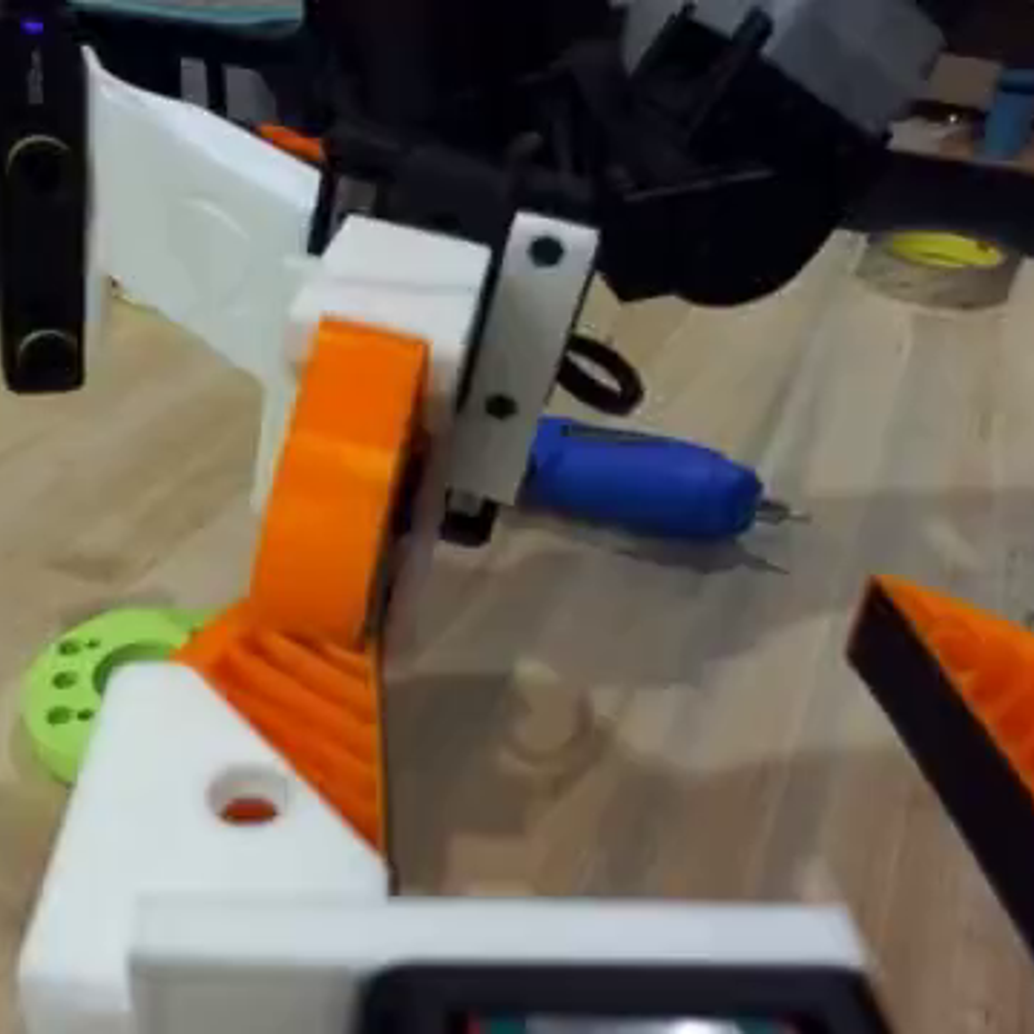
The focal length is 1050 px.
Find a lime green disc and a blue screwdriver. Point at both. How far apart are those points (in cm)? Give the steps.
Lime green disc: at (136, 633), depth: about 41.3 cm
Blue screwdriver: at (653, 486), depth: about 48.1 cm
Offset in the image plane: about 23.0 cm
Depth offset = 48.1 - 41.3 = 6.8 cm
Total distance = sqrt(offset in the image plane^2 + depth offset^2) = sqrt(23.0^2 + 6.8^2) = 24.0 cm
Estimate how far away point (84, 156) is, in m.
0.305
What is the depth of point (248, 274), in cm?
27.7
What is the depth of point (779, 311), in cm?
74.0
